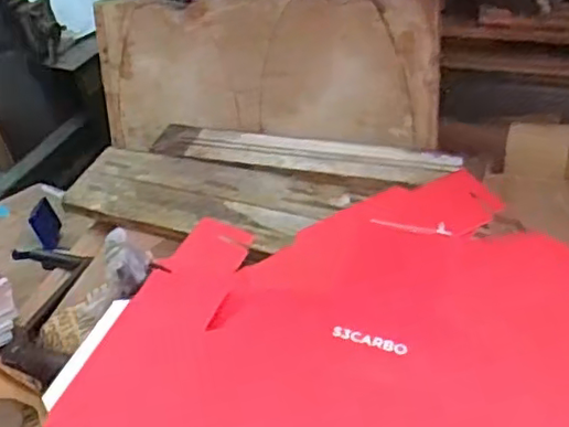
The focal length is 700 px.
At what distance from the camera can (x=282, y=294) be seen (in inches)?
26.06

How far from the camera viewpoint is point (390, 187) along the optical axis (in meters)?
0.734

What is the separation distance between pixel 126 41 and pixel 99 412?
52.8cm

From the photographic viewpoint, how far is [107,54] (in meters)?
0.935

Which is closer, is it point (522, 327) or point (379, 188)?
point (522, 327)

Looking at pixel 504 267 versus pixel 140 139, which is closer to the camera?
pixel 504 267

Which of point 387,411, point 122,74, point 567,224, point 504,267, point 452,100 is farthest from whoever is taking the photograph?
point 122,74

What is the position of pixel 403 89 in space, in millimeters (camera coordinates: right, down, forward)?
(131, -139, 808)

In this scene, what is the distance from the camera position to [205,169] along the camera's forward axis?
32.41 inches

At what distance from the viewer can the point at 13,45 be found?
1232 millimetres

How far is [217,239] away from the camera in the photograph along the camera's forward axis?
2.401ft

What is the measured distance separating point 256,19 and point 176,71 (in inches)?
5.08

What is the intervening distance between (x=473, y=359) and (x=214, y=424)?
0.723ft

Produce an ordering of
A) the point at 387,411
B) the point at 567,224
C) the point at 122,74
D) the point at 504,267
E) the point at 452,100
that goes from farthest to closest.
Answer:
the point at 122,74
the point at 452,100
the point at 567,224
the point at 504,267
the point at 387,411

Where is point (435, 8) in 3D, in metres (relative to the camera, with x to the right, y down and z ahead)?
(0.157, -0.218, 0.766)

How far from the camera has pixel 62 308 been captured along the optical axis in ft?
2.304

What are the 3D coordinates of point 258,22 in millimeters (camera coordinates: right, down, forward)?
(-33, -232, 848)

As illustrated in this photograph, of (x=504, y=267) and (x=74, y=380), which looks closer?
(x=74, y=380)

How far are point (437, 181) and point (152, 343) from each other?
0.332 metres

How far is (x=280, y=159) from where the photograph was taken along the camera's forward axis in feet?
2.692

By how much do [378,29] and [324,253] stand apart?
0.277 metres

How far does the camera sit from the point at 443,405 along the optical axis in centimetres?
56.7

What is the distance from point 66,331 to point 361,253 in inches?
11.91
